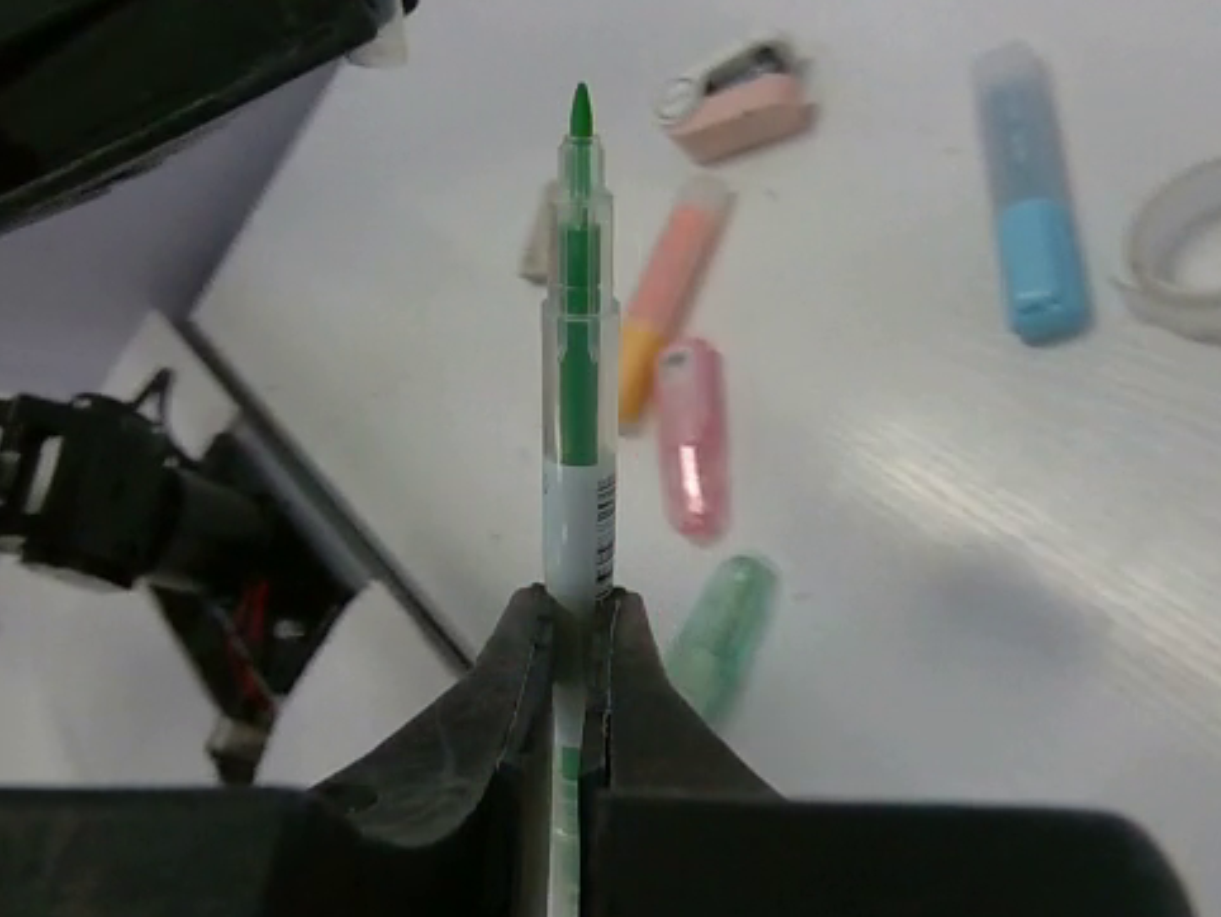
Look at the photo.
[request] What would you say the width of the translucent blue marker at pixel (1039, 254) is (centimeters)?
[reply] about 2.3cm
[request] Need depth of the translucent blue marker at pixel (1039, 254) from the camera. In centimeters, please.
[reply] about 32.4cm
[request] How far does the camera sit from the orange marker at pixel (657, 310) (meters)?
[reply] about 0.426m
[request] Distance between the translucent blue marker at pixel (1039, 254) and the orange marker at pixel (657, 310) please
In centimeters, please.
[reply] about 15.9cm
